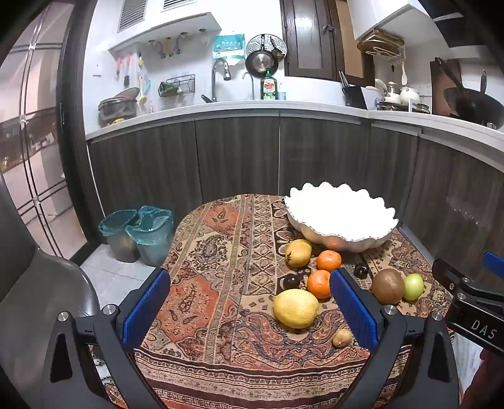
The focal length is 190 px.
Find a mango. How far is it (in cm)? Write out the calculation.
Pixel: (298, 252)
Edges: (285, 253), (311, 253)
Span in pixels = 311 − 285 = 26 px
Actual span ≈ 4.8 cm
Depth = focal length × actual span ÷ span in pixels = 190 × 4.8 ÷ 26 = 35.1 cm
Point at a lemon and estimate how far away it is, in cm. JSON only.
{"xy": [296, 308], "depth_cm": 21.3}
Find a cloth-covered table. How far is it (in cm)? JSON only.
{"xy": [220, 252], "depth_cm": 38.3}
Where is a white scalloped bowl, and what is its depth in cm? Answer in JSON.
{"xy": [340, 214], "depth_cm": 49.1}
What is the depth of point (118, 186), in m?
1.030
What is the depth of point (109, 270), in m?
0.945
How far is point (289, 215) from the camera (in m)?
0.399
